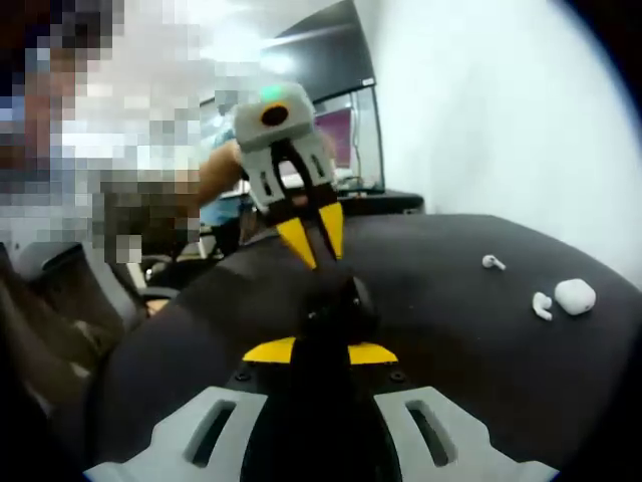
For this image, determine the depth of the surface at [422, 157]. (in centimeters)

The depth is 109.5 centimeters.

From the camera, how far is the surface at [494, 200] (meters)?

I'd estimate 0.509 meters.

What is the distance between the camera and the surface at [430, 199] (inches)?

It's about 42.2 inches away.

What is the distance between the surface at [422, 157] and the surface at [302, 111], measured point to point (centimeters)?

About 119.4 centimeters apart.

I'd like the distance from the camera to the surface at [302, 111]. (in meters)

That's 0.158 meters.

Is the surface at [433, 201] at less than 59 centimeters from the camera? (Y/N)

N

